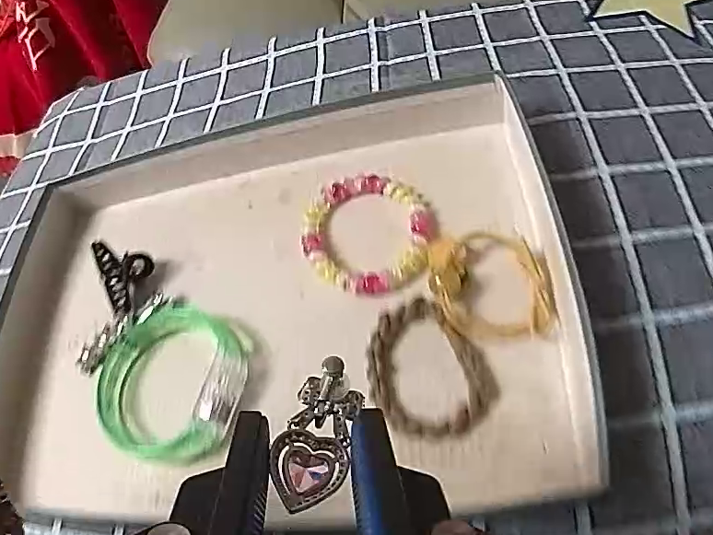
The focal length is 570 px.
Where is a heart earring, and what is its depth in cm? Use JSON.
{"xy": [308, 466], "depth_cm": 12.7}
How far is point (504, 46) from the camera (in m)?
0.33
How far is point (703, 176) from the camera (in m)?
0.23
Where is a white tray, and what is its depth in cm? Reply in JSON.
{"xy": [216, 209], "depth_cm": 32.5}
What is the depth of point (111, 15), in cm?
80.6
